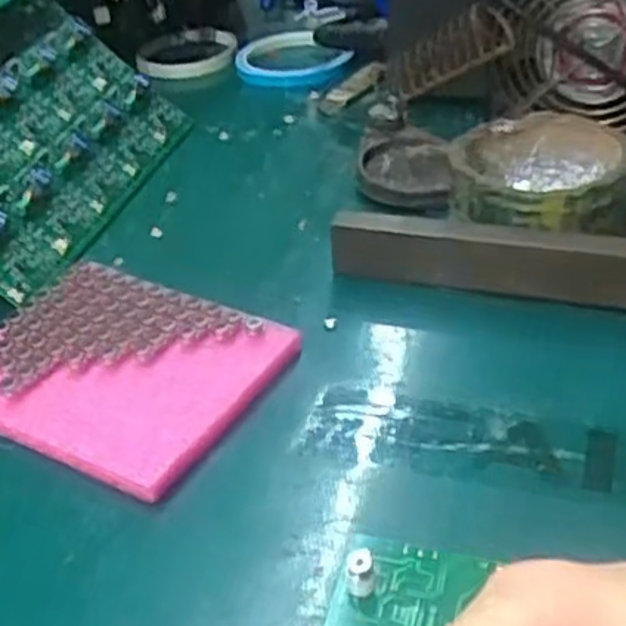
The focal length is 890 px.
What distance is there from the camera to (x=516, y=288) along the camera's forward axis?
436 millimetres

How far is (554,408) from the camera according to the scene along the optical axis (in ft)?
1.235

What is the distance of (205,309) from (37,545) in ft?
0.445

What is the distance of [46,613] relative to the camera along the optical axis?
31.0cm

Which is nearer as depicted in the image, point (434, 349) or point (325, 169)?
point (434, 349)

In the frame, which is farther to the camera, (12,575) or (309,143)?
(309,143)

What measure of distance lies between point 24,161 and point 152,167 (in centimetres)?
8.9

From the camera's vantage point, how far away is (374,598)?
0.978 ft

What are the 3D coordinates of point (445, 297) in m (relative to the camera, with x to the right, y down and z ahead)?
(0.066, -0.008, 0.448)

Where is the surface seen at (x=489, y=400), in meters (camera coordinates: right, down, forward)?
(0.075, 0.038, 0.384)

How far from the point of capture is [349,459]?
0.361m

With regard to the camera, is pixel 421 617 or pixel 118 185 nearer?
pixel 421 617

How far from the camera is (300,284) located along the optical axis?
1.506 ft

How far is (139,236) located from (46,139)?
85 mm

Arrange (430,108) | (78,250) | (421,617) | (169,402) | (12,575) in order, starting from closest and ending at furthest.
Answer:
1. (421,617)
2. (12,575)
3. (169,402)
4. (78,250)
5. (430,108)

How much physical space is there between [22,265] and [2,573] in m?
0.190

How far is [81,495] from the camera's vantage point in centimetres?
35.1

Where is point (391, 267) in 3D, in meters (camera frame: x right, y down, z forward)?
(0.039, -0.022, 0.450)

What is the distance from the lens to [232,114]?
61.7cm

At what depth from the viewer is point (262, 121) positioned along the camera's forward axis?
60.7 centimetres

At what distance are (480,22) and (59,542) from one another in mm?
356

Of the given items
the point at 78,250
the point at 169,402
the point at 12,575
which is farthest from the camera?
the point at 78,250

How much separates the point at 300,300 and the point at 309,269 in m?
0.026
